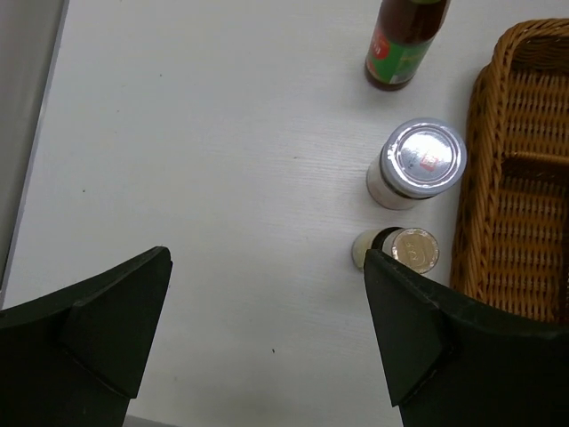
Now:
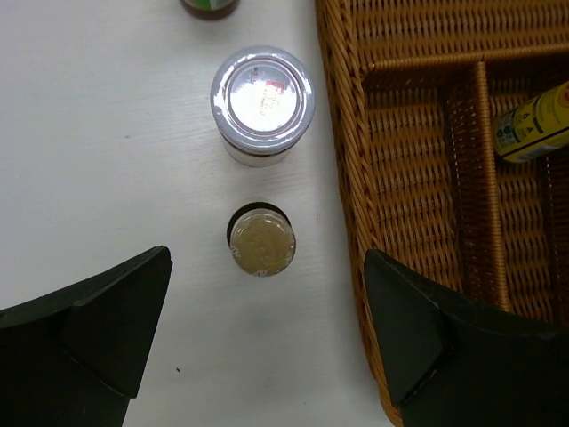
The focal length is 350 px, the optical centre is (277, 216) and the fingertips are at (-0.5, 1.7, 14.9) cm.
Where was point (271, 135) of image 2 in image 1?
[422, 182]
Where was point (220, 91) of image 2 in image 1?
[396, 142]
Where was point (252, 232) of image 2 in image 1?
[410, 239]
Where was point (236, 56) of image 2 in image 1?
[414, 121]
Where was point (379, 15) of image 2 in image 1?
[525, 116]
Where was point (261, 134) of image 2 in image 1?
[414, 180]
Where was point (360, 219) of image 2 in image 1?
[472, 271]
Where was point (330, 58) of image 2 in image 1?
[475, 139]
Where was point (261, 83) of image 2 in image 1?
[427, 144]
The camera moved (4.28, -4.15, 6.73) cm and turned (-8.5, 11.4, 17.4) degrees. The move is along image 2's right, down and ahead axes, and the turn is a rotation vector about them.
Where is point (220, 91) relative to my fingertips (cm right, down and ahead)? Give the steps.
In image 1: (396, 142)
Lens distortion: small
With the camera's turn undone = (396, 142) rotated by (8.5, -11.4, -17.4) degrees = (292, 68)
Parallax in x = 292 - 220 = 72 px
Pixels from centre = 292 - 277 = 15 px
Depth = (focal length * move right - pixels from centre * move ahead) / parallax = (350 * 4.28 - 15 * 6.73) / 72 = (1498 - 100.95) / 72 = 1397.05 / 72 = 19.4 cm
Right of the camera = (x - centre x) * depth / focal length = (220 - 277) * 19.4 / 350 = -3.2 cm
Down from the camera = (y - centre y) * depth / focal length = (91 - 216) * 19.4 / 350 = -6.9 cm
Offset = (right, down, depth) - fingertips = (-3.2, -6.9, 19.4) - (-0.5, 1.7, 14.9) = (-2.7, -8.6, 4.5) cm
Would closing now pinch that exact spot? no
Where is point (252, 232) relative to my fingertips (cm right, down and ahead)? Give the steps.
In image 1: (410, 239)
Lens distortion: small
With the camera's turn undone = (410, 239) rotated by (8.5, -11.4, -17.4) degrees = (330, 159)
Parallax in x = 330 - 252 = 78 px
Pixels from centre = 330 - 277 = 53 px
Depth = (focal length * move right - pixels from centre * move ahead) / parallax = (350 * 4.28 - 53 * 6.73) / 78 = (1498 - 356.69) / 78 = 1141.31 / 78 = 14.6 cm
Right of the camera = (x - centre x) * depth / focal length = (252 - 277) * 14.6 / 350 = -1.0 cm
Down from the camera = (y - centre y) * depth / focal length = (232 - 216) * 14.6 / 350 = 0.7 cm
Offset = (right, down, depth) - fingertips = (-1.0, 0.7, 14.6) - (-0.5, 1.7, 14.9) = (-0.5, -1.0, -0.3) cm
Would closing now pinch that exact spot? maybe
